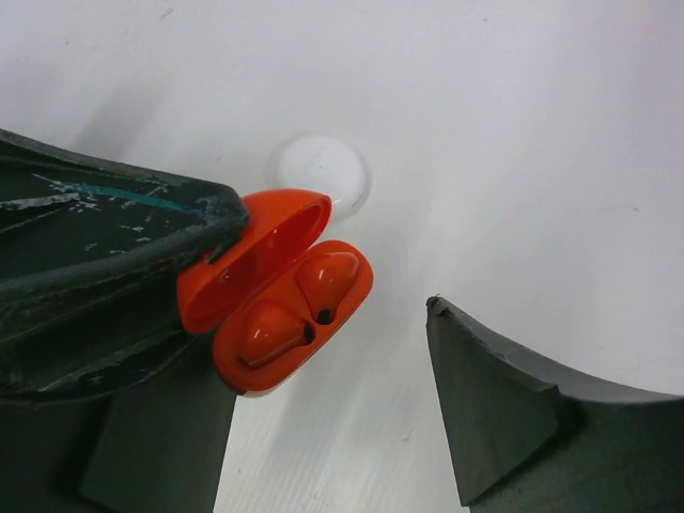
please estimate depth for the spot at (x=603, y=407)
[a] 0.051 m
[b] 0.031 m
[a]
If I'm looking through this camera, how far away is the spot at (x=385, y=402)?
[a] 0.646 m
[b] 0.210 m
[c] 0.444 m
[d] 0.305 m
[b]
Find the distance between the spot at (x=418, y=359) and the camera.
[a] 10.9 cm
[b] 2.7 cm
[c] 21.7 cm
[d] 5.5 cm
[c]
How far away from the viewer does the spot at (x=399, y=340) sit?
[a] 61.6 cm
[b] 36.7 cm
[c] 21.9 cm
[c]
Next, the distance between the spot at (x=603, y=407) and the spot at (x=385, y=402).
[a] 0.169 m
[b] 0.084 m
[a]
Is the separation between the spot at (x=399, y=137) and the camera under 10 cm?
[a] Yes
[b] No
[b]
